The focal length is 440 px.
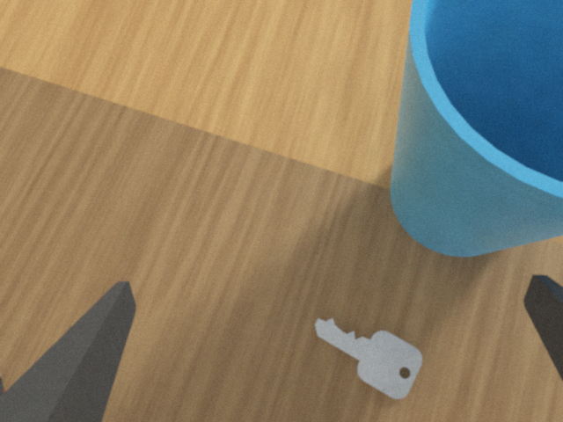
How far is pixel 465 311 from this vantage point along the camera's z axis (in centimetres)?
16.8

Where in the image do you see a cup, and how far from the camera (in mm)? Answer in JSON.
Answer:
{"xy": [500, 102], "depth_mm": 162}

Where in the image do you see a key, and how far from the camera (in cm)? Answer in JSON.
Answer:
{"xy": [376, 357], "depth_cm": 16.3}

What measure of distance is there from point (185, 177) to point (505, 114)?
131 millimetres

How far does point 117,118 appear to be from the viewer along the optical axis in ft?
0.67

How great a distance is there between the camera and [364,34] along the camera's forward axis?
0.21m

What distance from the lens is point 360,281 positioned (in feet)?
0.57

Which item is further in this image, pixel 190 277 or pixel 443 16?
pixel 190 277

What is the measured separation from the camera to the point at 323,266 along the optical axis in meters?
0.18

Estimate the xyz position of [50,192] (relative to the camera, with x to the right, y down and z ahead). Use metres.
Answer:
(-0.102, -0.008, 0.196)

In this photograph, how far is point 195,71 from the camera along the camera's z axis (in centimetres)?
21.0

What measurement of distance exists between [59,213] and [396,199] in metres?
0.14

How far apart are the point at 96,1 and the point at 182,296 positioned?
16.1cm

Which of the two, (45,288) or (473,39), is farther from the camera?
(45,288)

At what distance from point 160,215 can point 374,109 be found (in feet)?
0.34

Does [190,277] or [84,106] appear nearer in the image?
[190,277]

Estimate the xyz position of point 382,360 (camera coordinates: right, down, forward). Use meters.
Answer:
(0.037, 0.055, 0.162)

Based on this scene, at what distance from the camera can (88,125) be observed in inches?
8.05

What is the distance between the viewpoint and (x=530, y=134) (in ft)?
0.54
